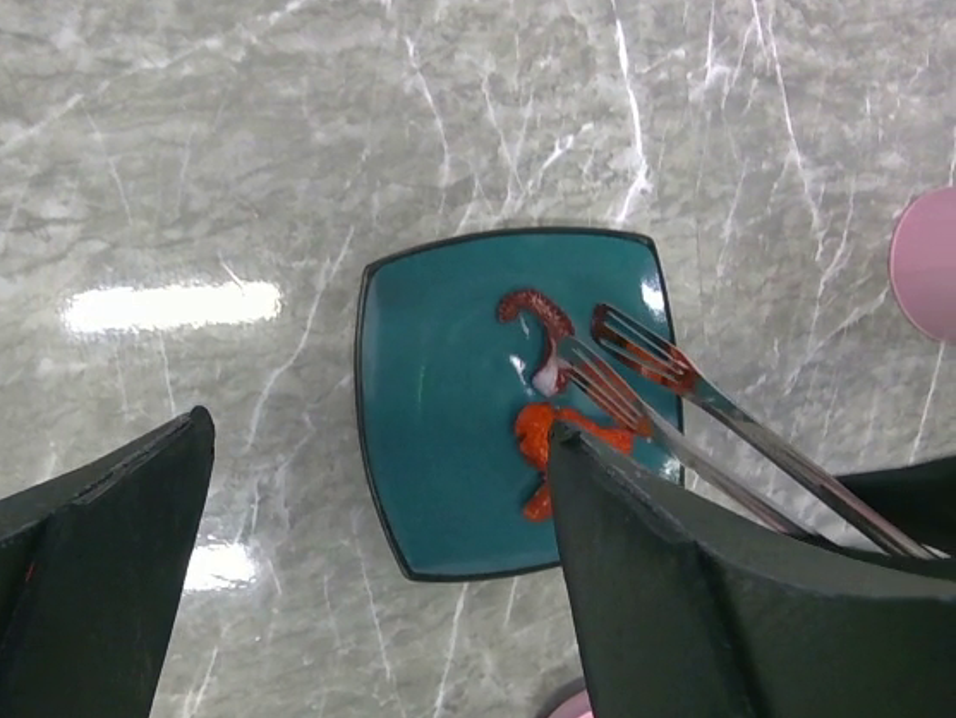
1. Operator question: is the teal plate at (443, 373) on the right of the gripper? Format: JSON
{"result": true}
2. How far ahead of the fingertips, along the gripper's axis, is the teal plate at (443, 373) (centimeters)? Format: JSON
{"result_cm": 13.9}
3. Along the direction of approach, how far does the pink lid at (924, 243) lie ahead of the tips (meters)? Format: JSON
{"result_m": 0.245}
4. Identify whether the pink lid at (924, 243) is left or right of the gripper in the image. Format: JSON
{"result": "right"}
